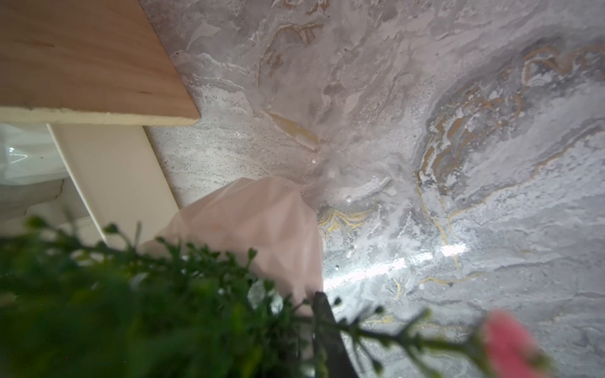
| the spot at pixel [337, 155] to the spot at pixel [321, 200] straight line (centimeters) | 3.9 |
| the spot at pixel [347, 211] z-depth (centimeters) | 18.2 |
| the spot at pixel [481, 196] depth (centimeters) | 15.2 |
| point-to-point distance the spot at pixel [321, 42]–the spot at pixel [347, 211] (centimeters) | 12.5 |
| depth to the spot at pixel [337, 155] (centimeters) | 17.4 |
